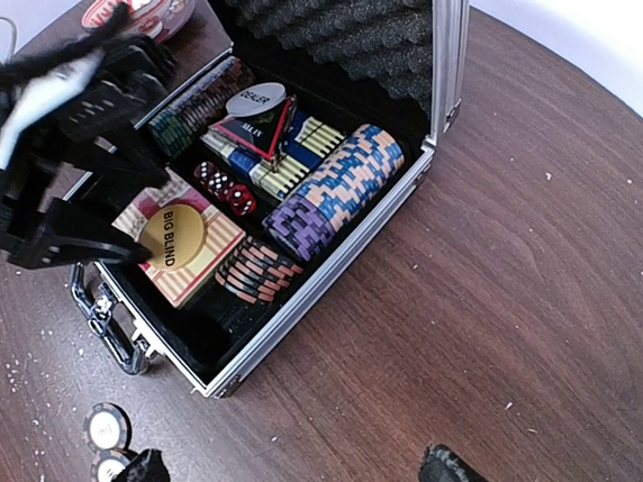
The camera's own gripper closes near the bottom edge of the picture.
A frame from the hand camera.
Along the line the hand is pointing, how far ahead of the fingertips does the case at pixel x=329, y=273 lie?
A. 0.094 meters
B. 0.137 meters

B.

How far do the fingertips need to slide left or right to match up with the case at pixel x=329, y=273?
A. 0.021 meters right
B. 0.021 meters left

A.

